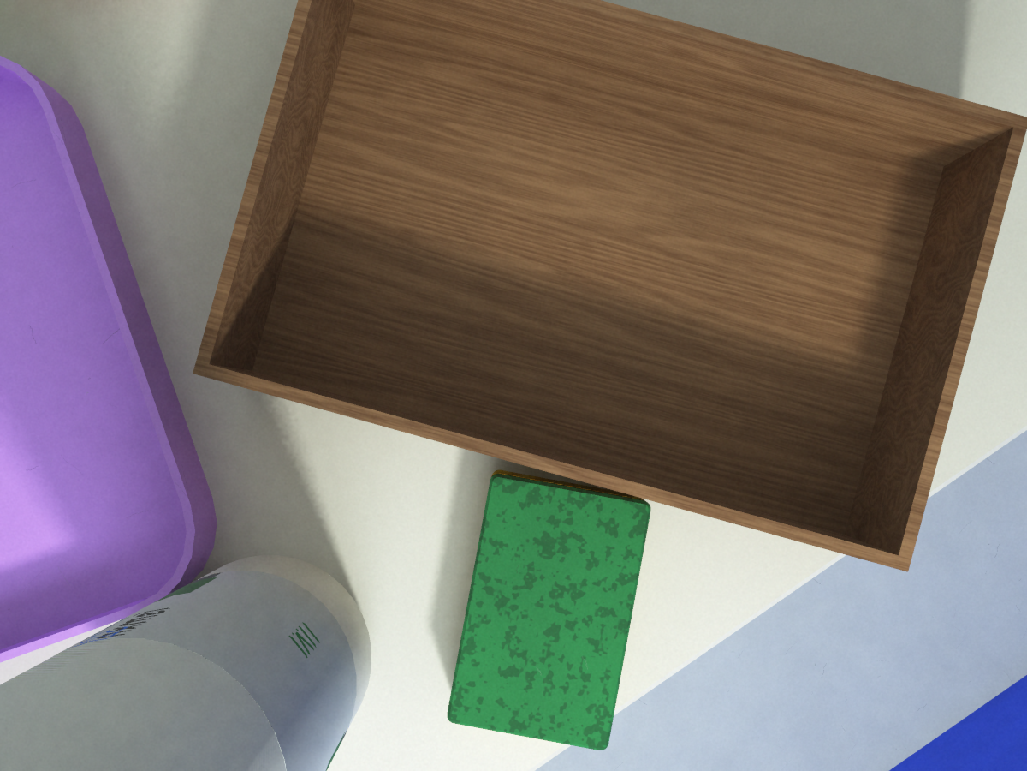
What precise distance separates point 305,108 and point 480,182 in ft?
0.226

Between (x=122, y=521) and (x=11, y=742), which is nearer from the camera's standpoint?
(x=11, y=742)

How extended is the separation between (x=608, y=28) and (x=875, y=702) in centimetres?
82.3

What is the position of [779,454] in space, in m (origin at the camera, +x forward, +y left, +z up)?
(0.409, -0.097, -0.025)

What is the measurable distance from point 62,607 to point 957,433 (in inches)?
13.20

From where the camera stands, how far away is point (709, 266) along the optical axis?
0.410 m

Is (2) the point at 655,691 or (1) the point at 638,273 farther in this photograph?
(2) the point at 655,691

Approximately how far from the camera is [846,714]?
1.016 meters

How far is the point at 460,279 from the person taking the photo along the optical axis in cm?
41.1

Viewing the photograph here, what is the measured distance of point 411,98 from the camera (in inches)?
16.22

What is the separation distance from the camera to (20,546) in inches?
16.09

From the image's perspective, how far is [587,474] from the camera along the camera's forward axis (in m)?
0.351

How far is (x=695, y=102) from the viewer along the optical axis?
1.351ft

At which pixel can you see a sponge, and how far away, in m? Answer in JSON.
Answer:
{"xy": [549, 610], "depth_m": 0.381}

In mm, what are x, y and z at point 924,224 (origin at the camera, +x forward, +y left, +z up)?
(411, -151, 59)

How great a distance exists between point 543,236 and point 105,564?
20.1 centimetres

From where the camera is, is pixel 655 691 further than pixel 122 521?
Yes

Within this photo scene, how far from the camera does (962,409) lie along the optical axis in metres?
0.412
